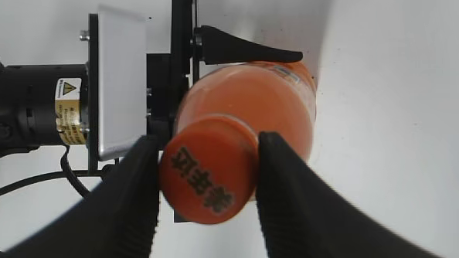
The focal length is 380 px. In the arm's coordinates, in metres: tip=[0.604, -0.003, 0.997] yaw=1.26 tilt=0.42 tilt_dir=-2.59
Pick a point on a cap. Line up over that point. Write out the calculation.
Cap: pixel (208, 178)
Spot straight below the gripper: (209, 163)
Error right in the picture ≈ 0.003 m
Error up in the picture ≈ 0.000 m
Picture right, in the arm's axes = (cos(yaw), sin(yaw)) = (cos(1.26), sin(1.26)) = (0.306, 0.952)
Picture up, in the arm's axes = (-sin(yaw), cos(yaw)) = (-0.952, 0.306)
Move = error right × picture right + error up × picture up = 0.003 × (0.306, 0.952) + 0.000 × (-0.952, 0.306) = (0.001, 0.003) m
New position = tip + move = (0.604, -0.003) + (0.001, 0.003) = (0.605, 0.000) m
Distance to move = √(0.001² + 0.003²) = 0.003 m
Lined up to begin with (within 0.02 m)? 0.003 < 0.02, so yes
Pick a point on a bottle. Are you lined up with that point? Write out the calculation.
Bottle: pixel (273, 93)
Spot straight below the gripper: (209, 163)
Error right in the picture ≈ 0.014 m
Error up in the picture ≈ 0.016 m
Picture right, in the arm's axes = (cos(yaw), sin(yaw)) = (cos(1.26), sin(1.26)) = (0.306, 0.952)
Picture up, in the arm's axes = (-sin(yaw), cos(yaw)) = (-0.952, 0.306)
Move = error right × picture right + error up × picture up = 0.014 × (0.306, 0.952) + 0.016 × (-0.952, 0.306) = (-0.011, 0.018) m
New position = tip + move = (0.604, -0.003) + (-0.011, 0.018) = (0.593, 0.015) m
Distance to move = √((-0.011)² + 0.018²) = 0.021 m
Lined up (within 0.02 m)? 0.021 ≥ 0.02, so no
